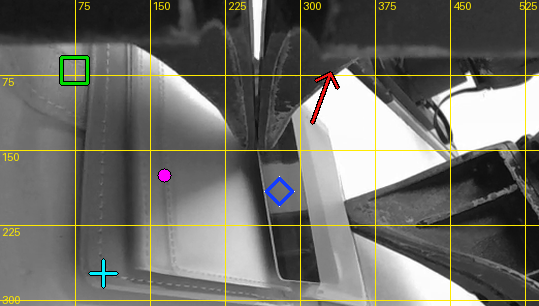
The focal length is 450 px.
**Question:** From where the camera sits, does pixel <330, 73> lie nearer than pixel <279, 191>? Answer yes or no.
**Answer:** yes

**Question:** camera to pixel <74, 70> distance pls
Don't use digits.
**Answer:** five inches

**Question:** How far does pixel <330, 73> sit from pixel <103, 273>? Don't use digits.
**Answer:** three inches

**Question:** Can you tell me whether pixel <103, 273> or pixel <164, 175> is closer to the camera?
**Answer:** pixel <103, 273>

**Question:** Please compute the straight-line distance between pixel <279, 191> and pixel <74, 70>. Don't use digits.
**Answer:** three inches

